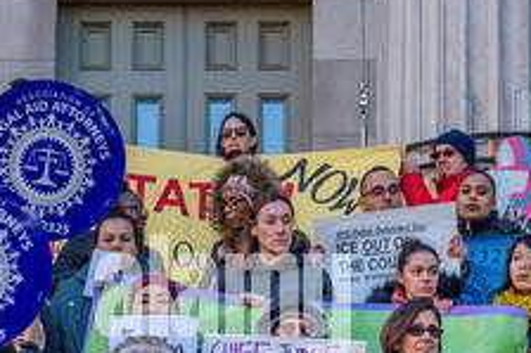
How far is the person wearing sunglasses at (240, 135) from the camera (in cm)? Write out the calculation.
Opposite edges: (233, 111), (233, 159)
Actual size ≈ 26.7 cm
Size in pixels = 159 - 111 = 48 px
Focal length ≈ 2270 px
Depth = focal length · actual size / size in pixels = 2270 · 26.7 / 48 = 1262.7 cm
